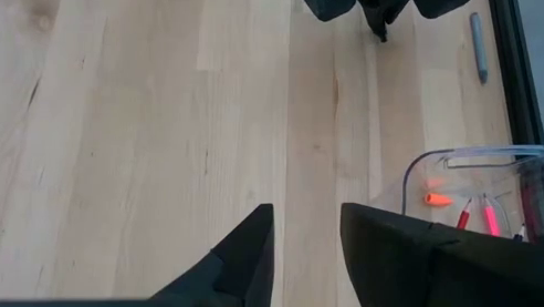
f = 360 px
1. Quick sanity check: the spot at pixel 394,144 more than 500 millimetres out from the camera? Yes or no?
No.
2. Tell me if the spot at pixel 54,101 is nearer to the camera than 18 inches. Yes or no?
Yes.
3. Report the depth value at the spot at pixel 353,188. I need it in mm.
~343 millimetres.
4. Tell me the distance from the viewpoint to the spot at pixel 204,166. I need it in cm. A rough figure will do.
~34 centimetres.
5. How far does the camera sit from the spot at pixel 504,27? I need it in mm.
~404 millimetres.
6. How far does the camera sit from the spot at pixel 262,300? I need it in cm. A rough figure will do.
~8 centimetres.
